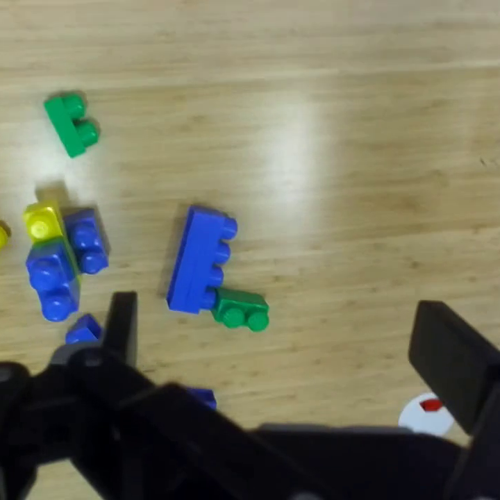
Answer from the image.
- Tell me if the small studded green plastic brick at <241, 310> would slide into a 0.09 m opening without touching the sides.
- Yep
- Give me the depth of the long blue plastic brick at <192, 260>. Give it in m.
- 0.600 m
